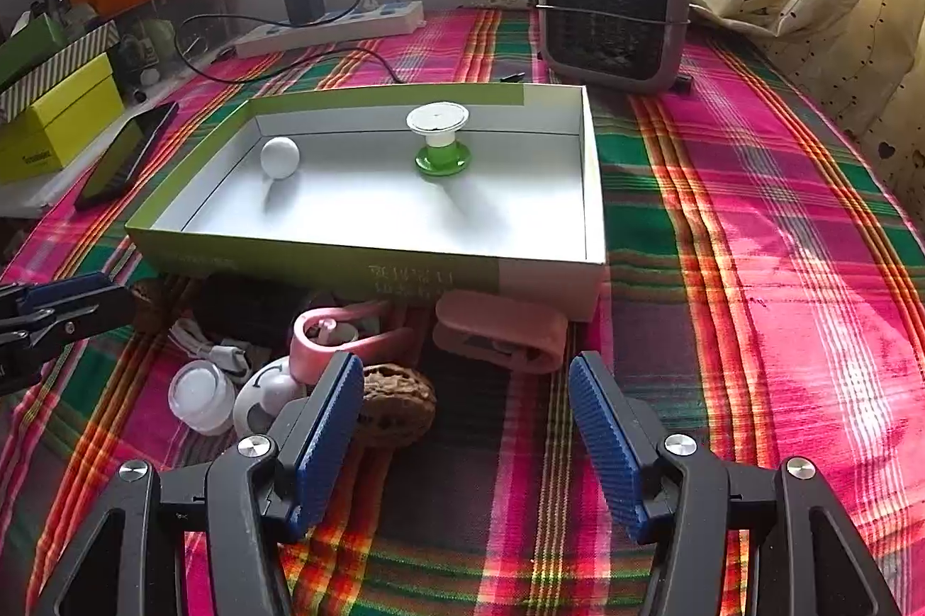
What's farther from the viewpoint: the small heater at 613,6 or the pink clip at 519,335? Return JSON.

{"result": "small heater"}

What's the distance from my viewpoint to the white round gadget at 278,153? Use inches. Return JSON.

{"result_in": 9.8}

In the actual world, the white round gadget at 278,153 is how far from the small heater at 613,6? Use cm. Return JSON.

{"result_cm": 25.2}

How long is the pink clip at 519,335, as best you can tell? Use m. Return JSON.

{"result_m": 0.045}

